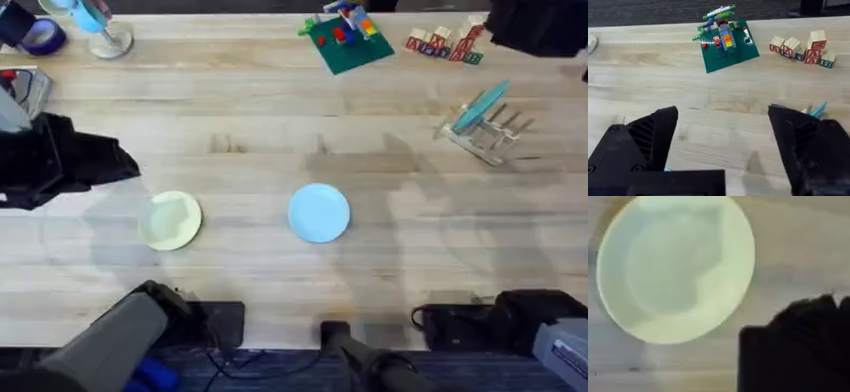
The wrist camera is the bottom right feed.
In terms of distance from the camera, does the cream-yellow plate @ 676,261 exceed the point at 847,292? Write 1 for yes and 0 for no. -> 0
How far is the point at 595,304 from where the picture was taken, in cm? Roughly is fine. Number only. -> 32
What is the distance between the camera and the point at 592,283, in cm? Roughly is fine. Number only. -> 31
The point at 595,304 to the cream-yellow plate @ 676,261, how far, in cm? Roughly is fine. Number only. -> 6
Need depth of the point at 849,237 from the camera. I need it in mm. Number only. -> 400
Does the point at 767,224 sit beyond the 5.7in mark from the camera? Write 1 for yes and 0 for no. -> 1
